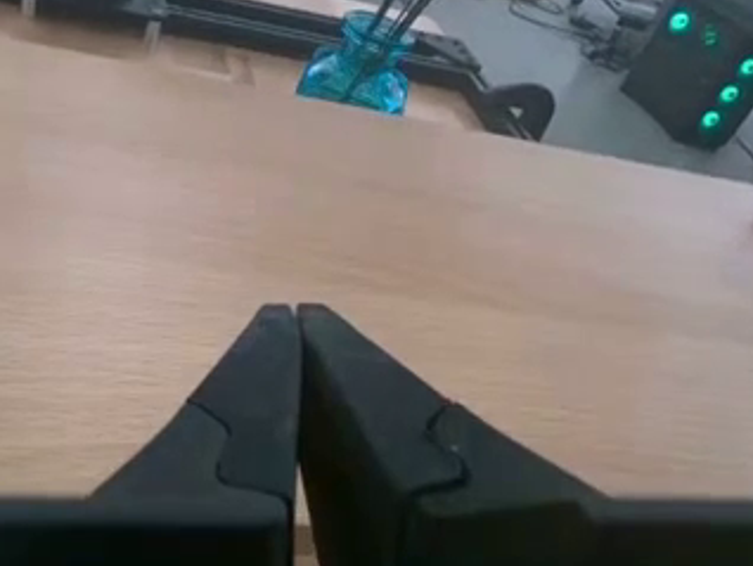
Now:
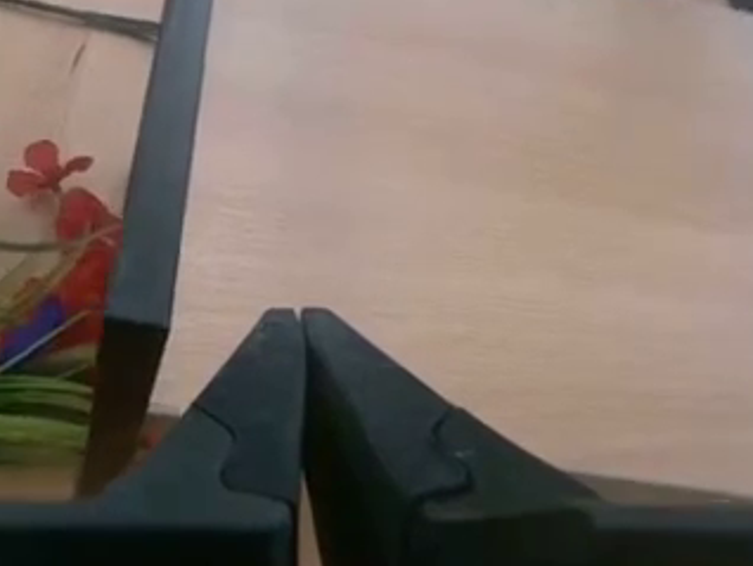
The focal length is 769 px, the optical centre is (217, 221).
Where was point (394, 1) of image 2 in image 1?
[121, 112]
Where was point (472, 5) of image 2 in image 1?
[197, 117]
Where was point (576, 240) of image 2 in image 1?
hidden
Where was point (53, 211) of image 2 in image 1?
out of view
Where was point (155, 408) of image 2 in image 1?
out of view
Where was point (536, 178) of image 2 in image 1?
[234, 257]
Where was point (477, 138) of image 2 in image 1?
[182, 224]
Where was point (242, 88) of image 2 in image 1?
out of view
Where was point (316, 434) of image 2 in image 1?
on the gripper
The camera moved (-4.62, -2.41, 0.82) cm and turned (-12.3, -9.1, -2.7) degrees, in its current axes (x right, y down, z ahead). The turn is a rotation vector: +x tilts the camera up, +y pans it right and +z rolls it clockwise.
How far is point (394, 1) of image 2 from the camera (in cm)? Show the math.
Same point in image 1: (121, 112)
Lens distortion: small
Corrected for the turn = (121, 112) rotated by (12.3, 9.1, 2.7) degrees = (252, -65)
Disparity in x = 252 − 394 = -142 px
Pixels from centre = 252 − 217 = 35 px
Depth = (focal length × move right − pixels from centre × move ahead) ÷ disparity = (769 × (-4.62) − 35 × 0.82) ÷ (-142) = (-3552.78 − 28.7) ÷ (-142) = -3581.48 ÷ (-142) = 25.2 cm
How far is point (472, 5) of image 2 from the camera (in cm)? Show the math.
Same point in image 1: (197, 117)
Lens distortion: small
Corrected for the turn = (197, 117) rotated by (12.3, 9.1, 2.7) degrees = (332, -59)
Disparity in x = 332 − 472 = -140 px
Pixels from centre = 332 − 217 = 115 px
Depth = (focal length × move right − pixels from centre × move ahead) ÷ disparity = (769 × (-4.62) − 115 × 0.82) ÷ (-140) = (-3552.78 − 94.3) ÷ (-140) = -3647.08 ÷ (-140) = 26.1 cm
